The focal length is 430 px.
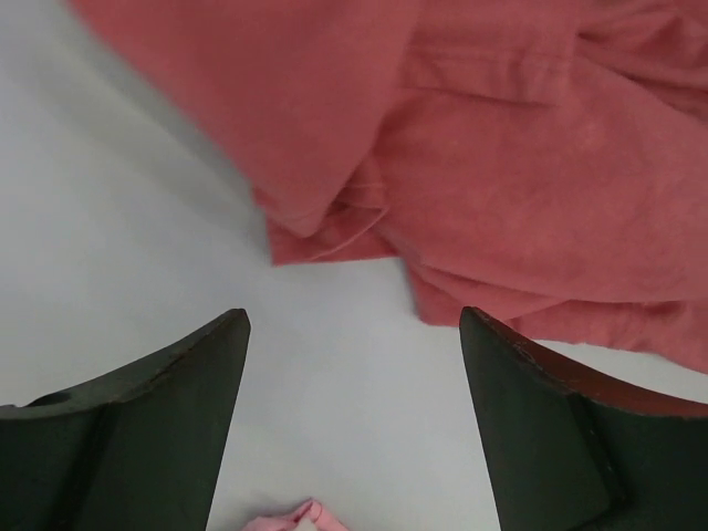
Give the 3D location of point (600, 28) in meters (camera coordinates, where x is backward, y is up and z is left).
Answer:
(-0.210, 0.116, -0.115)

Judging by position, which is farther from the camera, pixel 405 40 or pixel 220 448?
pixel 405 40

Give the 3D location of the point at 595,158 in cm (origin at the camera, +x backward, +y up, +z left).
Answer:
(-22.1, 5.5, -11.8)

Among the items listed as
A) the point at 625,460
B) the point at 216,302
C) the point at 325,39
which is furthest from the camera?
the point at 216,302

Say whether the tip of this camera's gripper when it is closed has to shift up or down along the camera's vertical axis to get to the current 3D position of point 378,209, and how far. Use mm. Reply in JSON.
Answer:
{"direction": "up", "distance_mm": 48}

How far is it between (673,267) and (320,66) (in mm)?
209

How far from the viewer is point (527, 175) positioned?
226mm

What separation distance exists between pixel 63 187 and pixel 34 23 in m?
0.083

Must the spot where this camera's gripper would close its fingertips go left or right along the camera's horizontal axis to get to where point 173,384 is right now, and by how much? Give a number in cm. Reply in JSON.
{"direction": "left", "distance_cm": 3.8}

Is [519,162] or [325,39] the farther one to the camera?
[519,162]

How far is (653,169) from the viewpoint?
0.220 meters

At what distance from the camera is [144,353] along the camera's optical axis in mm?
268

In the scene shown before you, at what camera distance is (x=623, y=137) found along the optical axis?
218 millimetres

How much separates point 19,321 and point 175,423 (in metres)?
0.246

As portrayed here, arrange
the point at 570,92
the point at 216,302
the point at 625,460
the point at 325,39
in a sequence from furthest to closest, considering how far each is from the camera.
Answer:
the point at 216,302 > the point at 570,92 > the point at 325,39 > the point at 625,460

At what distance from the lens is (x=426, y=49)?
0.209m

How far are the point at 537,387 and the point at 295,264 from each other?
0.591 ft

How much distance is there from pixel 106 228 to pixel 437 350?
20.8 centimetres

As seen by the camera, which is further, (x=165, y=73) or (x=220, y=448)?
(x=165, y=73)

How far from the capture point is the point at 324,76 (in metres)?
0.182

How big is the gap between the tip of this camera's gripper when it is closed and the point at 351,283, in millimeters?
103

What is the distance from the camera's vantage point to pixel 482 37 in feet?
0.673

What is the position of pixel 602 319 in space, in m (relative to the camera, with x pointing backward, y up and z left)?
(-0.250, -0.031, -0.138)

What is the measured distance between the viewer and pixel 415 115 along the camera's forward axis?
0.738 ft

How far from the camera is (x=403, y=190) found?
232 millimetres

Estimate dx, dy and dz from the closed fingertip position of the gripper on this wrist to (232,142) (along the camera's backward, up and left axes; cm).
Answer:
(-4.6, 7.4, 5.8)

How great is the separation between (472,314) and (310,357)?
0.148m
